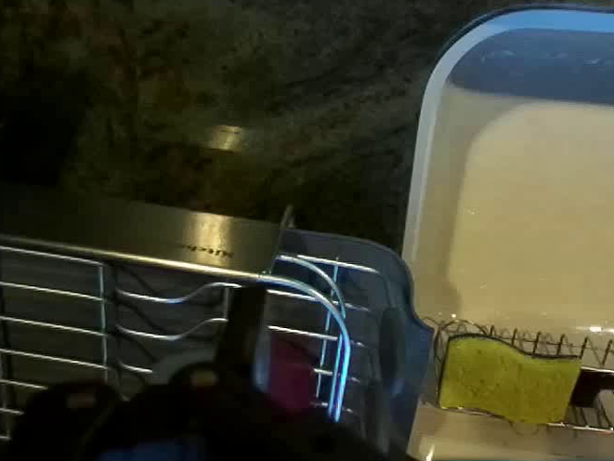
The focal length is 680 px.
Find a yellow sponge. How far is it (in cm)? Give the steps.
Position in the image: (503, 382)
Edges: (443, 367), (570, 393)
Span in the image = √((570 - 443)² + (393 - 367)²) = 130 px
Physical span ≈ 11.5 cm
Depth = focal length × physical span / span in the image = 680 × 11.5 / 130 = 60.2 cm
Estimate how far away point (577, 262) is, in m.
0.727
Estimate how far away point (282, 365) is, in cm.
45.3
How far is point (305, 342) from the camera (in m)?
0.470
